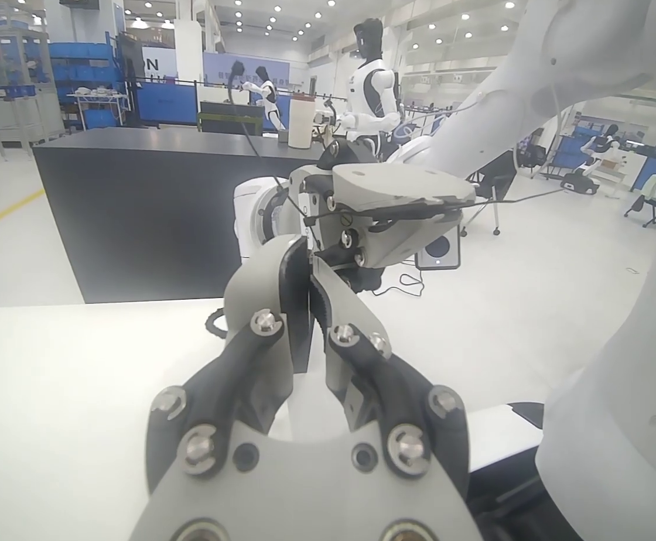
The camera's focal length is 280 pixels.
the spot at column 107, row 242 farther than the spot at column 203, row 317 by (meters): 0.18
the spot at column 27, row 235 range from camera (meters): 1.91
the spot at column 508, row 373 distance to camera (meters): 1.50
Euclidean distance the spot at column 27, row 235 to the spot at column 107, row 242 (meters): 2.11
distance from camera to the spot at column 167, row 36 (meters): 5.34
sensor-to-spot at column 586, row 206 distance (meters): 4.54
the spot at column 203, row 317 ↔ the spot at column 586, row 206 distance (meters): 6.11
